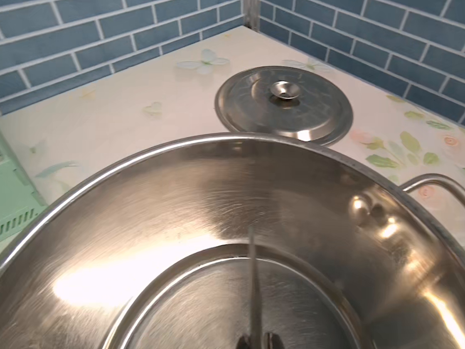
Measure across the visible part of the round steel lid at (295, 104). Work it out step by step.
True size ~ 25.7 cm
Opposite edges: (217, 92), (352, 113)
Size in pixels = sqrt((352 - 217)**2 + (113 - 92)**2) = 137 px
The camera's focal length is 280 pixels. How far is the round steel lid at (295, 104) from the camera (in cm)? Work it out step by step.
Depth = focal length * true size / size in pixels = 280 * 25.7 / 137 = 52.5 cm
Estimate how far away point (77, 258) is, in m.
0.17
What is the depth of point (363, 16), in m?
0.60
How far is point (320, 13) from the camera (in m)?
0.66
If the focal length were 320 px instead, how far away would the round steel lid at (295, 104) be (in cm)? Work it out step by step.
Depth = focal length * true size / size in pixels = 320 * 25.7 / 137 = 60.0 cm
